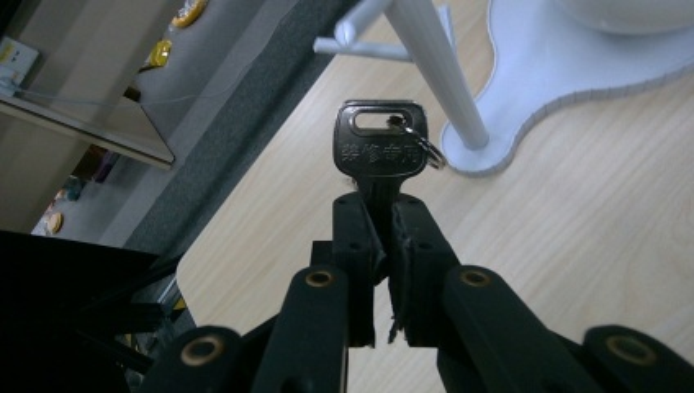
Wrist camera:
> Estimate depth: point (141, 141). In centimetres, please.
140.7 cm
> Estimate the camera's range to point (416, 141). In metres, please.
0.103 m
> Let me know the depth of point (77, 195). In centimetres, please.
185.3 cm
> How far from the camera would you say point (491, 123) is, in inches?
10.8 in
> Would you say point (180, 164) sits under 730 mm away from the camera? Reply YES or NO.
NO
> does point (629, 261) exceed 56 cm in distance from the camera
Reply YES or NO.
NO
